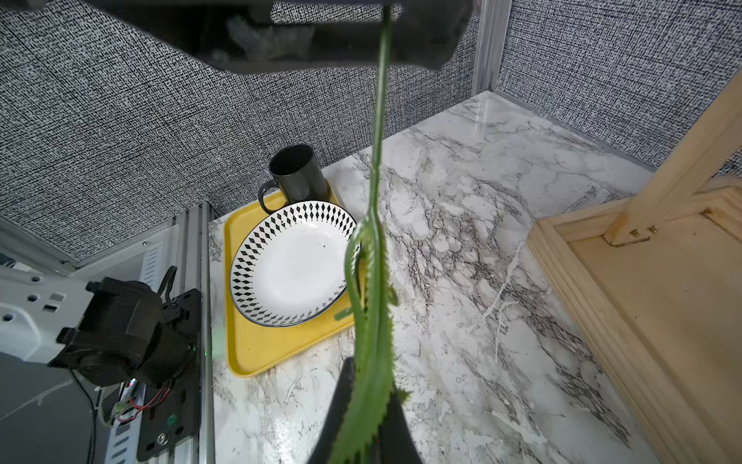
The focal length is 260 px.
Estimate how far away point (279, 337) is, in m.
0.364
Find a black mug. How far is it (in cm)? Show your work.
Position in the image: (300, 176)
Endpoints: (263, 184), (320, 170)
Size in the image = sqrt((320 - 263)^2 + (184 - 170)^2) = 59 px
Real size: about 10.3 cm
Depth = focal length * real size / size in the image = 260 * 10.3 / 59 = 45.4 cm
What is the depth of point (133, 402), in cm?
34.0
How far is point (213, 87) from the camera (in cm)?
47.8
